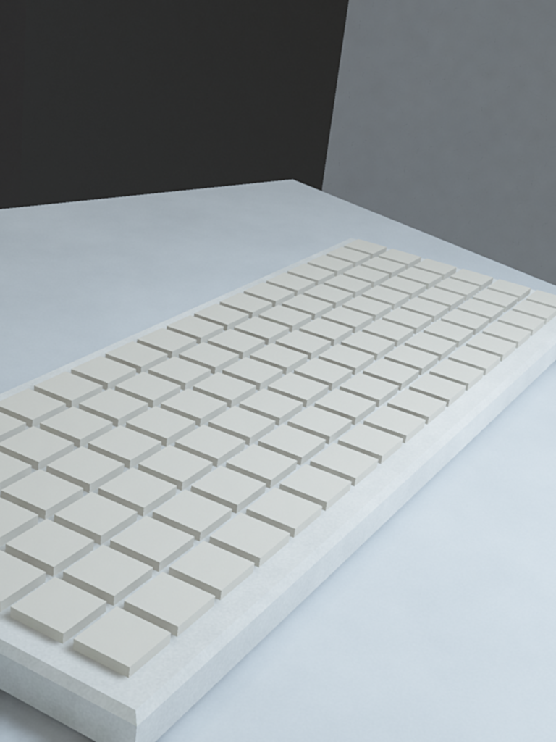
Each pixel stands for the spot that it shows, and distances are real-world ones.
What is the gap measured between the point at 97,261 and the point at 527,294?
0.674 ft

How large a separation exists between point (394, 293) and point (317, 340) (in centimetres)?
7.6

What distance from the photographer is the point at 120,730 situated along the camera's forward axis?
24.8cm

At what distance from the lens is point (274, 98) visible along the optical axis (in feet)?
4.74

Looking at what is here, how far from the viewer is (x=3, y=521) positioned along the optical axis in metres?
0.30

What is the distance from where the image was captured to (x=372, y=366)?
428mm

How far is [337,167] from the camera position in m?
2.63

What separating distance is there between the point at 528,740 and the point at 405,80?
2.41 meters

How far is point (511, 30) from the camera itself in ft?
8.31

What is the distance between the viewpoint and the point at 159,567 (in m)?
0.29

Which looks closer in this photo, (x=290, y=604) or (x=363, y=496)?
(x=290, y=604)

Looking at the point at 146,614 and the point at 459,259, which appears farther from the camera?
the point at 459,259

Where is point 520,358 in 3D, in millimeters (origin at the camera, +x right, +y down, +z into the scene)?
(99, -5, 463)

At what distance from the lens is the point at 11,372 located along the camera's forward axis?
424 millimetres

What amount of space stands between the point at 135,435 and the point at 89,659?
0.345 ft

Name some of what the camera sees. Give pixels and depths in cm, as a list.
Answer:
- keyboard (234, 469): 34.5 cm

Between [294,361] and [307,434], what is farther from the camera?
[294,361]

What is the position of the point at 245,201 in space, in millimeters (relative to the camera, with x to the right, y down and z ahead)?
(-20, -101, 678)
